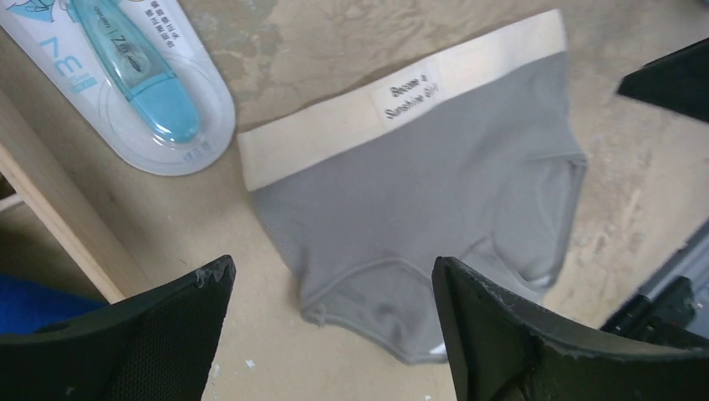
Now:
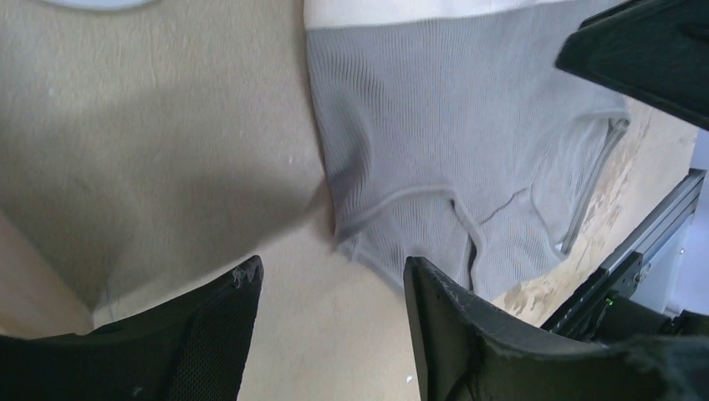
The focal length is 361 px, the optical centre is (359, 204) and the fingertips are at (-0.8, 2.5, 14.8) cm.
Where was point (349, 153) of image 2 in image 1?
[300, 256]
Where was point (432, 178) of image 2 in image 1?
[378, 254]
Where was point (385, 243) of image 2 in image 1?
[350, 308]
